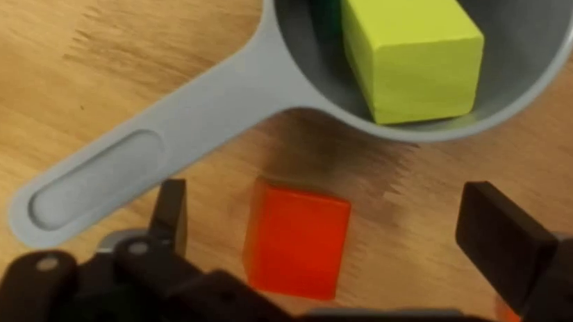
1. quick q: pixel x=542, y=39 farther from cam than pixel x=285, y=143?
no
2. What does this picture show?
A gripper is above a wooden surface with a red block on it and a grey pan holding a yellow-green block.
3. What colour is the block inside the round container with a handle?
The block is yellow-green.
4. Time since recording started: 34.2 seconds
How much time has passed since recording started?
34.2 seconds
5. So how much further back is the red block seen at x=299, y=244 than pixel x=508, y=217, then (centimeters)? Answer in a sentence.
From the camera, the red block seen at x=299, y=244 is more distant than pixel x=508, y=217 by 2.1cm.
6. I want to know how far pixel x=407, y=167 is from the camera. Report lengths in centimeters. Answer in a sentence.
From where the picture was taken, pixel x=407, y=167 is about 20.1cm away.
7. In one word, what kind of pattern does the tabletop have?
Woodgrain
